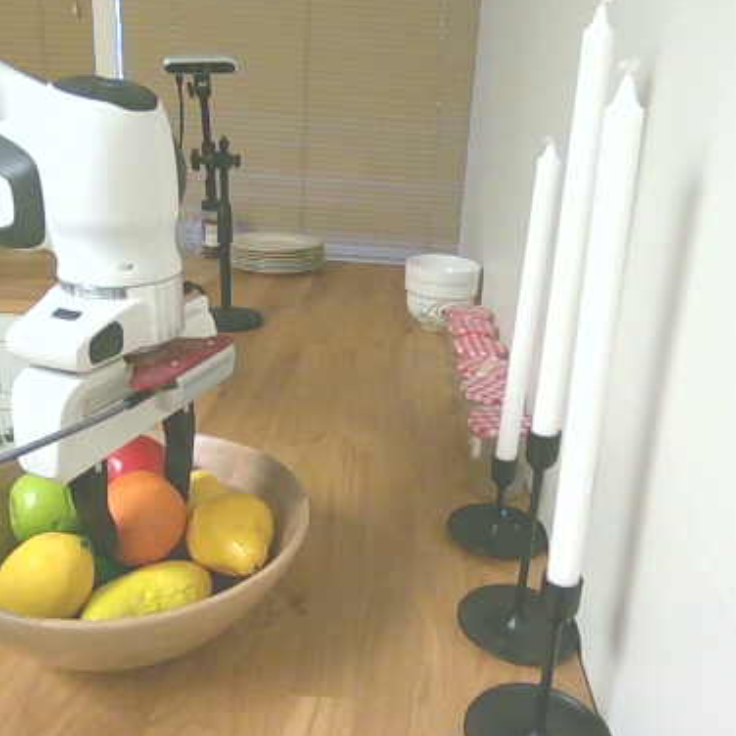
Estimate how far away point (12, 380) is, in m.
0.504
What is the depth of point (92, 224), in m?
0.500
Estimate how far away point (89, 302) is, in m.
0.518
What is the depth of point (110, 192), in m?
0.492
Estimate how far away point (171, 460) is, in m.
0.650
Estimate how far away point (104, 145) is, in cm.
48.3
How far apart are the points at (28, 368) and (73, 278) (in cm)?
6.8
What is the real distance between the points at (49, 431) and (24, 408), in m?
0.025
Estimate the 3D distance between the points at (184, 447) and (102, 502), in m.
0.098
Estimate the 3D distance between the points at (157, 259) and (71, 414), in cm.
11.8
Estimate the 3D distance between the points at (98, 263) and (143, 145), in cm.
8.3
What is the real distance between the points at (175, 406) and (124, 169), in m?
0.202
